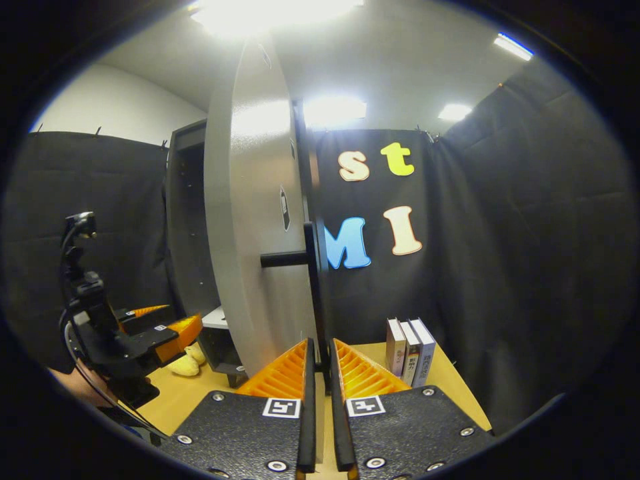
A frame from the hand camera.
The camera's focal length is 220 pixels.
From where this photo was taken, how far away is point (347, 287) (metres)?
0.999 m

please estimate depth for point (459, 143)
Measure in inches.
34.3 in

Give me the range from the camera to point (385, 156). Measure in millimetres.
1222 mm

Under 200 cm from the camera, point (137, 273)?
yes

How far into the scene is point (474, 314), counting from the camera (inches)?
28.6 in

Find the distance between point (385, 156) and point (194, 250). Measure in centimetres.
123.8 cm

